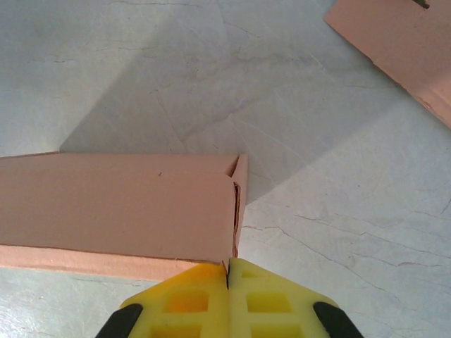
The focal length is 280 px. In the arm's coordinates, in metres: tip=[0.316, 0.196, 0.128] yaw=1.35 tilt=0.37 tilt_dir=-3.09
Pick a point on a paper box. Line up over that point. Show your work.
Paper box: at (404, 36)
Where the gripper would land: (241, 201)
Error right in the picture: about 0.100 m
Error up in the picture: about 0.107 m
Picture right, in the arm's axes = (cos(yaw), sin(yaw)) = (cos(1.35), sin(1.35)) = (0.219, 0.976)
Picture up, in the arm's axes = (-sin(yaw), cos(yaw)) = (-0.976, 0.219)
Move = error right * picture right + error up * picture up = 0.100 * (0.219, 0.976) + 0.107 * (-0.976, 0.219) = (-0.083, 0.121) m
Target = tip + move = (0.316, 0.196) + (-0.083, 0.121) = (0.233, 0.317) m
Length of the move = sqrt((-0.083)^2 + 0.121^2) = 0.147 m
Lined up before the move (within 0.02 m)? 0.147 >= 0.02, so no
